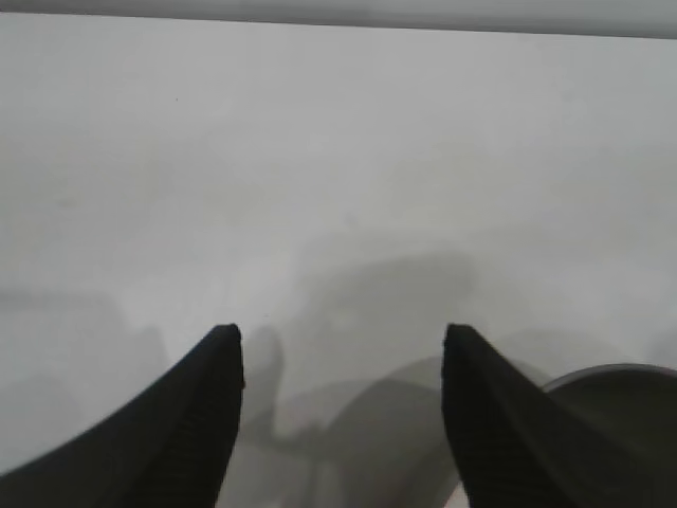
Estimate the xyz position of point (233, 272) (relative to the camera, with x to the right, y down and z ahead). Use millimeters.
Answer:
(-52, 15, 253)

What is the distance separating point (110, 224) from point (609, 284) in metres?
0.29

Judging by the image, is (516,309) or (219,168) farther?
(516,309)

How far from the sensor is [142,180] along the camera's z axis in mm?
248

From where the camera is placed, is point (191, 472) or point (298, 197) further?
point (298, 197)

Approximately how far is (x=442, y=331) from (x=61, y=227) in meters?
0.19

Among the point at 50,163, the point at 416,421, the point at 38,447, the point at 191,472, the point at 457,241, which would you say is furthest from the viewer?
the point at 457,241

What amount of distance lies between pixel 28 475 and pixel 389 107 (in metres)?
0.28

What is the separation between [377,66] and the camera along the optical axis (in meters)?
0.32

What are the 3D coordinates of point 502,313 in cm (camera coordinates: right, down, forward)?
(8.9, 4.2, 30.8)

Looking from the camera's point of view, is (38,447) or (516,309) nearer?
(38,447)

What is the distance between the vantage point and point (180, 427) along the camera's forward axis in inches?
3.16

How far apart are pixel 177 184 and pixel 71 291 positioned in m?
0.07

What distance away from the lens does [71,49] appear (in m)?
0.25

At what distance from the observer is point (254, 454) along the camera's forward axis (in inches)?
9.25

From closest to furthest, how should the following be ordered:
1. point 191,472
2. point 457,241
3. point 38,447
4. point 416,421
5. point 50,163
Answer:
point 191,472, point 38,447, point 50,163, point 416,421, point 457,241

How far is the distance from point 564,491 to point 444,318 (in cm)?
23.0

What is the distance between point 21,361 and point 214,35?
0.18 meters

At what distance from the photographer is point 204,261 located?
24.9 centimetres

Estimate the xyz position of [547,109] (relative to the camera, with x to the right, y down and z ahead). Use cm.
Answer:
(13.7, -8.8, 37.1)

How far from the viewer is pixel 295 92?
294mm

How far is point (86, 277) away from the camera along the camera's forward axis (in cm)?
22.8

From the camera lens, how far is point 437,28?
0.36 meters
